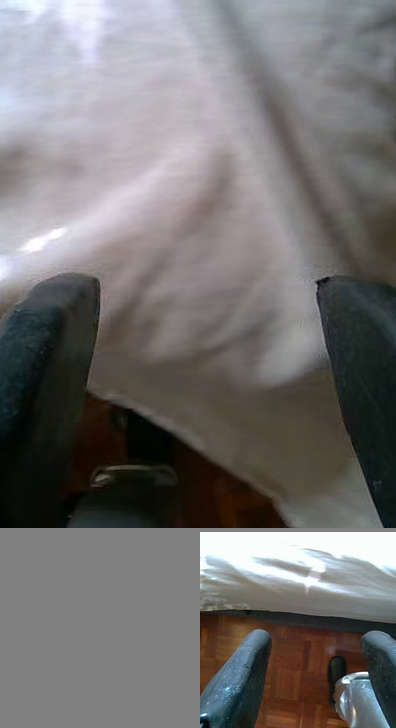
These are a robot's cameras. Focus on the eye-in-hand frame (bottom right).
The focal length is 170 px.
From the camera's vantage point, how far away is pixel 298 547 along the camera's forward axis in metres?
0.242

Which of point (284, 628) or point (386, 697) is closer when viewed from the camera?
point (386, 697)

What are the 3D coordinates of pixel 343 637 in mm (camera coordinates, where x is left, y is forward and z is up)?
(-188, 688, -32)

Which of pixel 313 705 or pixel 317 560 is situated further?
pixel 313 705

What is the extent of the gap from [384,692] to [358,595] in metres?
0.206

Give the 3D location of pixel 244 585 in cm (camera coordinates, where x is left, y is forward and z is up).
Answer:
(8.8, 27.6, 7.4)

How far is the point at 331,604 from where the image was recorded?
0.948 feet

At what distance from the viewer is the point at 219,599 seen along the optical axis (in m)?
0.317

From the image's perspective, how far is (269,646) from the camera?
97 mm

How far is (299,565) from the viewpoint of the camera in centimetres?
24.7

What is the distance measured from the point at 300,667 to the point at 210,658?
40.9cm

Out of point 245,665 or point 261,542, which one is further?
point 261,542

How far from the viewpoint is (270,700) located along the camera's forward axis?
2.423 ft

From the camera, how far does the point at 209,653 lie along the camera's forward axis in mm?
757

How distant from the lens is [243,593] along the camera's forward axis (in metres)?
0.294

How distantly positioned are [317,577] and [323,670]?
52.7 centimetres

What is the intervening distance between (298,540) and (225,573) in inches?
5.03

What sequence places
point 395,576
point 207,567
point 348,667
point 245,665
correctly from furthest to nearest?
point 348,667
point 207,567
point 395,576
point 245,665

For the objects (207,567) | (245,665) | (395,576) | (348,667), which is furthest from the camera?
(348,667)

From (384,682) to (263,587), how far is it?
242 millimetres

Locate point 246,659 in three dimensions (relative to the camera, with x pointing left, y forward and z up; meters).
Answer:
(0.021, 0.067, -0.012)

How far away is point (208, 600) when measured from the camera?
332mm
